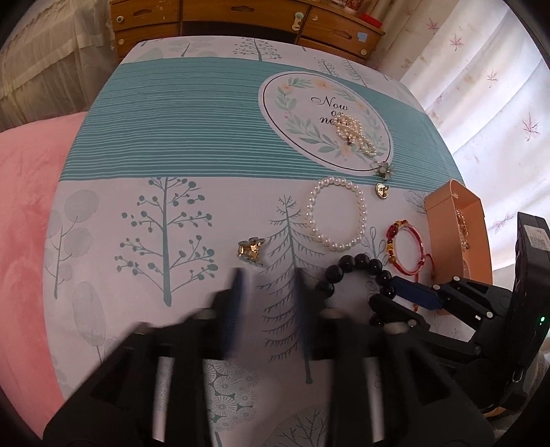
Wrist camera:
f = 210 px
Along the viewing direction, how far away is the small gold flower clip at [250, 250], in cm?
15.1 centimeters

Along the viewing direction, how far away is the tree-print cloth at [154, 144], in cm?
17.8 centimeters

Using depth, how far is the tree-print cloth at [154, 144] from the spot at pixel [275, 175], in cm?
12.4 centimeters

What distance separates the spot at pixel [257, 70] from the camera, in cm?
26.0 centimeters

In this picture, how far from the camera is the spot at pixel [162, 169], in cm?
17.2 centimeters

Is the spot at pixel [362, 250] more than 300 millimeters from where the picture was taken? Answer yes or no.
no

